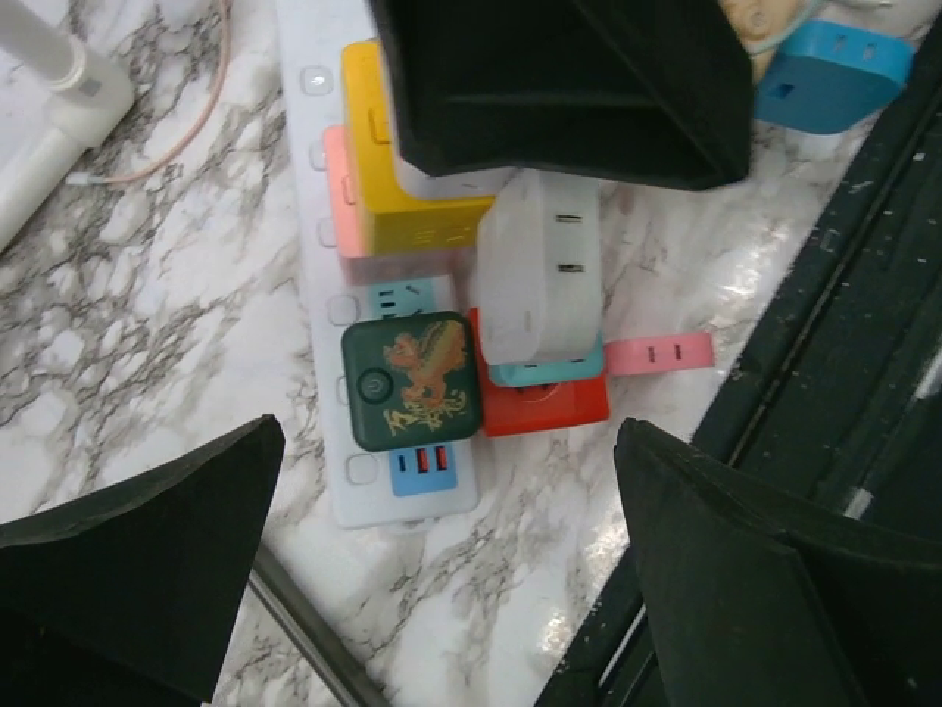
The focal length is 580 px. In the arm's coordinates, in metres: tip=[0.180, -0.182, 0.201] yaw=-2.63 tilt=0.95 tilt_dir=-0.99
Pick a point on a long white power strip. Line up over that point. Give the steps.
Long white power strip: at (315, 30)
Spot straight below the gripper: (485, 419)
Offset right in the picture ≈ -0.095 m
Offset up in the picture ≈ 0.211 m
Picture right, in the arm's axes = (cos(yaw), sin(yaw)) = (cos(-2.63), sin(-2.63)) = (-0.872, -0.490)
Picture up, in the arm's axes = (-sin(yaw), cos(yaw)) = (0.490, -0.872)
Move = offset right · picture right + offset up · picture up = -0.095 · (-0.872, -0.490) + 0.211 · (0.490, -0.872) = (0.186, -0.137) m
Goal = tip + move = (0.180, -0.182) + (0.186, -0.137) = (0.366, -0.319) m
Length of the move = √(0.186² + (-0.137)²) = 0.231 m
Already lined up (within 0.02 m)? 0.231 ≥ 0.02, so no
